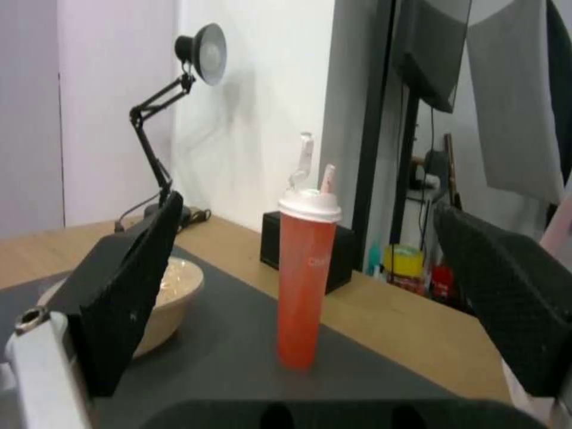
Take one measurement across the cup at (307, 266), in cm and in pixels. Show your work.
Physical span ≈ 6.9 cm
Endpoints: (279, 266), (329, 267)
Span in pixels = √((329 - 279)² + (267 - 266)²) = 50 px
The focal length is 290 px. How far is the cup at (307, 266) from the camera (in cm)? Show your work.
Distance = focal length · physical span / span in pixels = 290 · 6.9 / 50 = 40.0 cm
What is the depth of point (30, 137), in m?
1.005
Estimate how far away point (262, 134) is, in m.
0.913
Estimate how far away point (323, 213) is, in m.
0.370
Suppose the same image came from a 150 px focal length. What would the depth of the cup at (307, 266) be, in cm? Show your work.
Distance = focal length · physical span / span in pixels = 150 · 6.9 / 50 = 20.7 cm
